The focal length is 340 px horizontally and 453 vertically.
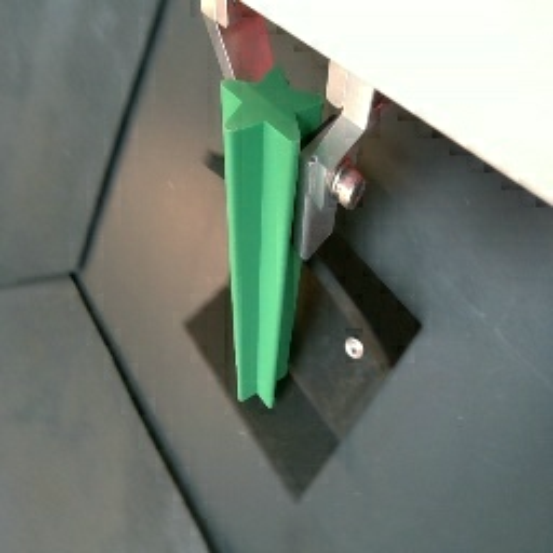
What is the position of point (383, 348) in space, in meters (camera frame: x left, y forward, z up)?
(-0.047, 0.139, -0.023)

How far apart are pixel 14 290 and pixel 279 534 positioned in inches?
14.02

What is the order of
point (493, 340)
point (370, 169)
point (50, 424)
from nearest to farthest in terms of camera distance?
point (493, 340) → point (370, 169) → point (50, 424)

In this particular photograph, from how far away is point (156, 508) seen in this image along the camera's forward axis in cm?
29.7

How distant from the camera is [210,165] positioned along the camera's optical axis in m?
0.177

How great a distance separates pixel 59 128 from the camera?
1.047ft

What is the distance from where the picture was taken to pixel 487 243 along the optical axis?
17.5 cm

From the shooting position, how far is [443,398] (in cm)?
19.0

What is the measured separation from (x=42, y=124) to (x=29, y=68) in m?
0.036

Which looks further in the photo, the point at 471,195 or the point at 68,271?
the point at 68,271

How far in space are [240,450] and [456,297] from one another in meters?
0.183

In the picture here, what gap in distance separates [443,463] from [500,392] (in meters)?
0.044

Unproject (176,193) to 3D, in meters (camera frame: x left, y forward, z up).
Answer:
(0.083, 0.295, 0.055)

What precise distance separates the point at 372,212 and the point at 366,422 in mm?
100

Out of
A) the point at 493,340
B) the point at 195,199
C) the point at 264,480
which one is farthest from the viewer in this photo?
the point at 195,199

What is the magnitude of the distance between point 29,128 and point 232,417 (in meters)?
0.279

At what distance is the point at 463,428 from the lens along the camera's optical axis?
7.30 inches

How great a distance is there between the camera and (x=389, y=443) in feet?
0.681

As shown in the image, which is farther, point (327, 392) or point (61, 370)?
point (61, 370)

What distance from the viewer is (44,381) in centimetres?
34.2

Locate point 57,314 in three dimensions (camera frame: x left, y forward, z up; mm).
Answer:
(237, 372, -32)

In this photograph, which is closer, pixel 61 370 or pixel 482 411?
pixel 482 411

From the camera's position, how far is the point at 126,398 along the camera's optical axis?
0.335 metres
